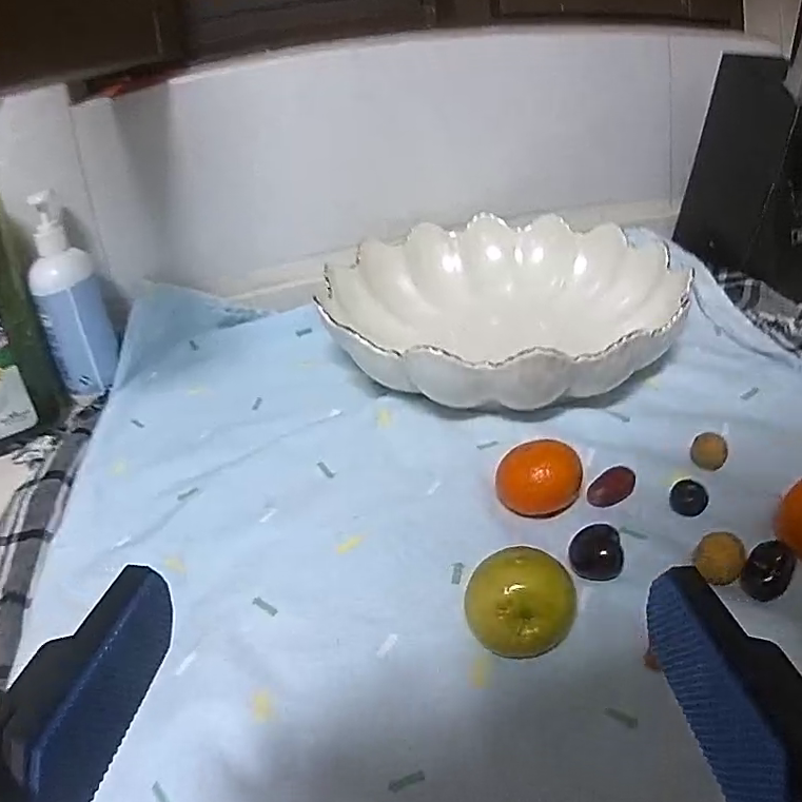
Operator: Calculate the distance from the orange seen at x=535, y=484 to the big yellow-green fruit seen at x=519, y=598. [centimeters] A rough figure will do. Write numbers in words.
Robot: nine centimetres
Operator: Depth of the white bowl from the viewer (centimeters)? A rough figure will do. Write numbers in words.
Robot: fifty-five centimetres
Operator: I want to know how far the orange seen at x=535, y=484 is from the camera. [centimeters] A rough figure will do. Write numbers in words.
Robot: thirty-three centimetres
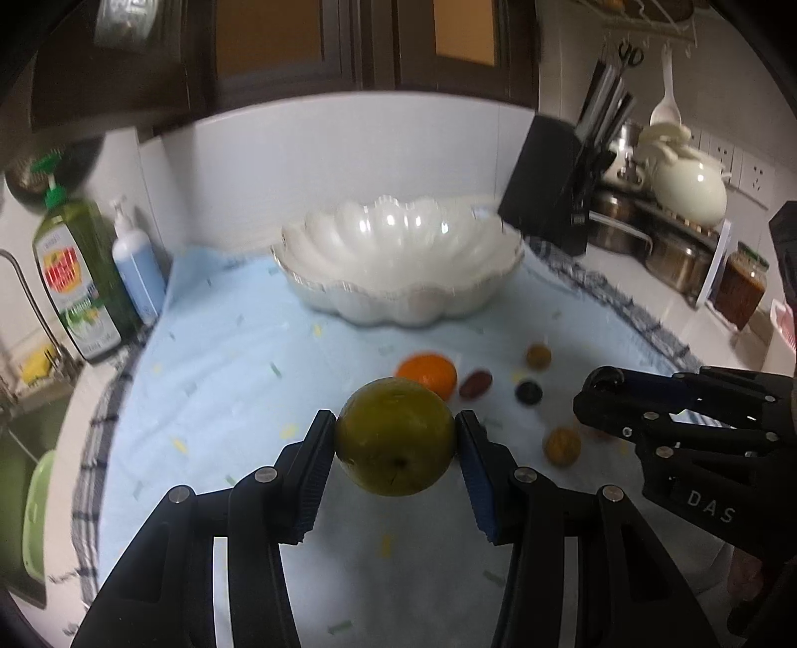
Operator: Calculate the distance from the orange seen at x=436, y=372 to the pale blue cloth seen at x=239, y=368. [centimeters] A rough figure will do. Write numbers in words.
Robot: eighteen centimetres
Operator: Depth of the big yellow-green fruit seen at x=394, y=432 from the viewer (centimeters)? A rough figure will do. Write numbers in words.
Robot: ten centimetres
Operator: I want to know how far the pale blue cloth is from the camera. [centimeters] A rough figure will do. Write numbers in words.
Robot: twenty-six centimetres
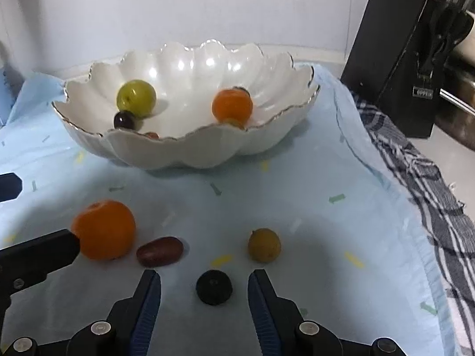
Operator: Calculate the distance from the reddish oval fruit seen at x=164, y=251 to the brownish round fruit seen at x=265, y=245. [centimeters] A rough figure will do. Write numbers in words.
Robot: seven centimetres
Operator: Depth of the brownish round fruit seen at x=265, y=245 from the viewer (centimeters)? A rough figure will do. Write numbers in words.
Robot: seventeen centimetres
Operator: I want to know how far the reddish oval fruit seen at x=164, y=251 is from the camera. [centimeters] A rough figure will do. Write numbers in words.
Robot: eighteen centimetres
